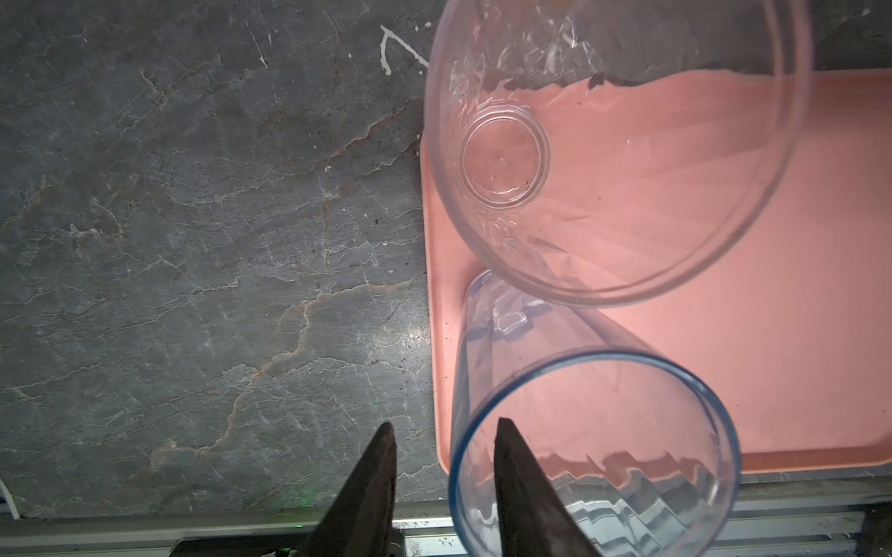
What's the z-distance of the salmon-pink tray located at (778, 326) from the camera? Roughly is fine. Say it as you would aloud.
Twenty-three centimetres.

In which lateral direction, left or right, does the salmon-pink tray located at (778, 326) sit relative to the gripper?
Right.

